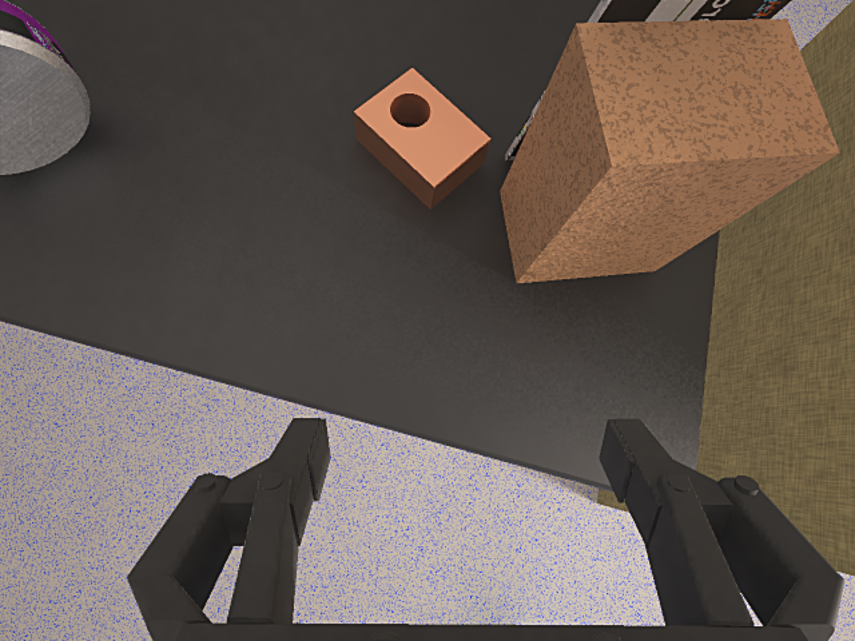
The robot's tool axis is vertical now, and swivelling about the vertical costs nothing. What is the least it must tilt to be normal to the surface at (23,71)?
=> 90 deg
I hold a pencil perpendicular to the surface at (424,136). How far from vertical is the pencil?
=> 0 deg
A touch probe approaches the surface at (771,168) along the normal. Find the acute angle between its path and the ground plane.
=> 0 deg
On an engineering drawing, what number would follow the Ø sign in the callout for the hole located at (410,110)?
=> 2.3 centimeters
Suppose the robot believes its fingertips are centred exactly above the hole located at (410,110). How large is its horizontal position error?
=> 18.3 centimeters
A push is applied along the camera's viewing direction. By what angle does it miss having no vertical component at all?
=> 74 deg
